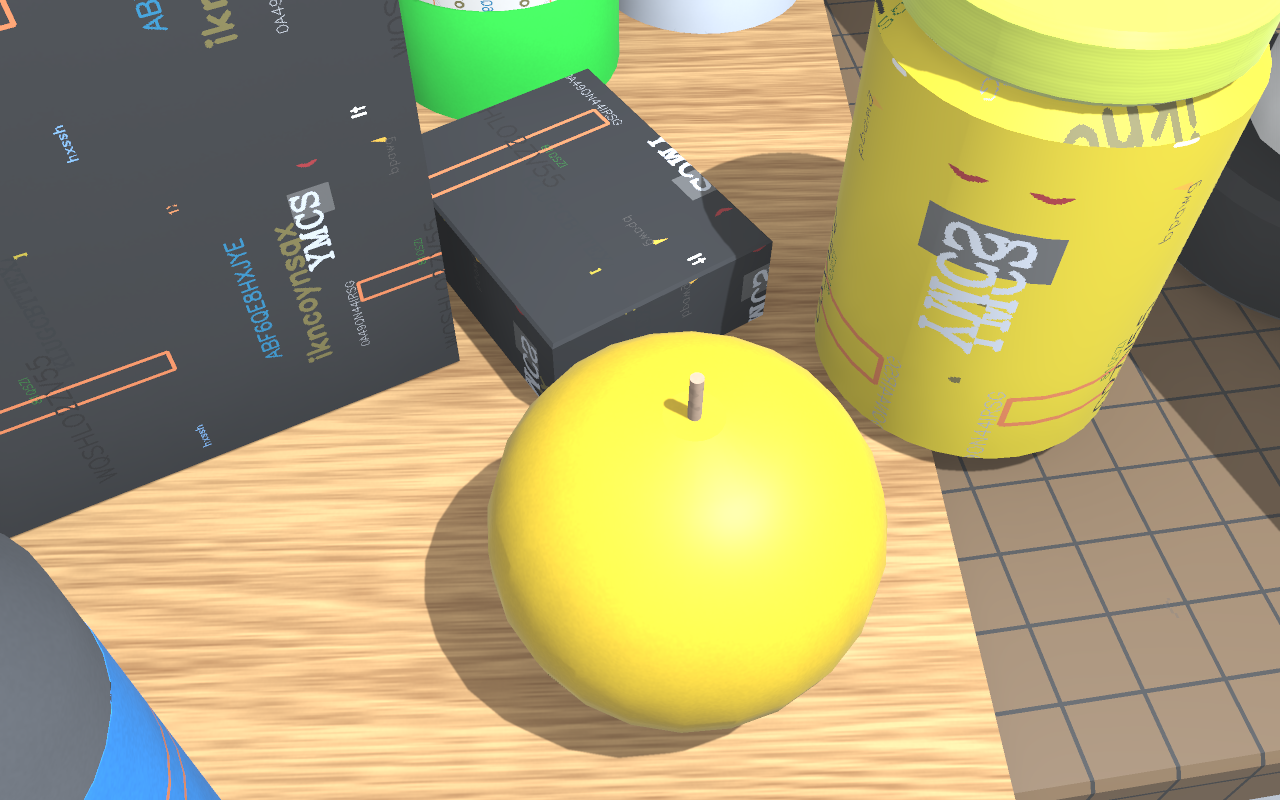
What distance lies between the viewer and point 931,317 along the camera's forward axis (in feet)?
0.818

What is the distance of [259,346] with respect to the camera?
0.868ft

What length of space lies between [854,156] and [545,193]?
87 millimetres

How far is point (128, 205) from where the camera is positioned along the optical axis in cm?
22.3

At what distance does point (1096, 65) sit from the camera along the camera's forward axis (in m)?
0.196

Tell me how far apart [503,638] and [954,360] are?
0.380 feet

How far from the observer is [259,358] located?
0.877ft

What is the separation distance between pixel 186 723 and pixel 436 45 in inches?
8.07

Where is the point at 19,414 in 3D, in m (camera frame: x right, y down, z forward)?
(-0.131, 0.003, 0.245)

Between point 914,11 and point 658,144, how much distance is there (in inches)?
4.30

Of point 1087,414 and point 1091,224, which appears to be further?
point 1087,414

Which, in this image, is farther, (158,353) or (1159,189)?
(158,353)

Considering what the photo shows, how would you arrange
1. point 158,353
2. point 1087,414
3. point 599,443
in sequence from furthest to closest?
point 1087,414, point 158,353, point 599,443

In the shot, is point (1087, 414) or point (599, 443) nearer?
point (599, 443)

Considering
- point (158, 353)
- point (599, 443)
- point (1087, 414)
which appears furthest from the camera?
point (1087, 414)

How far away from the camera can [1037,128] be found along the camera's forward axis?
207 millimetres

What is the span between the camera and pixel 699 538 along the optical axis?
193 millimetres

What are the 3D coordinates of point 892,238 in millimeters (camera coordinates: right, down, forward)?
(53, -34, 244)

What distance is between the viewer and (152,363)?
9.95 inches

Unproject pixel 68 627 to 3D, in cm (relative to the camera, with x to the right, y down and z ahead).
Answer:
(-6.9, 2.7, 14.0)

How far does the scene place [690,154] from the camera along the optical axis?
0.356m

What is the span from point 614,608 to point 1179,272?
8.65 inches

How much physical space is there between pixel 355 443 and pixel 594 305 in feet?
0.225
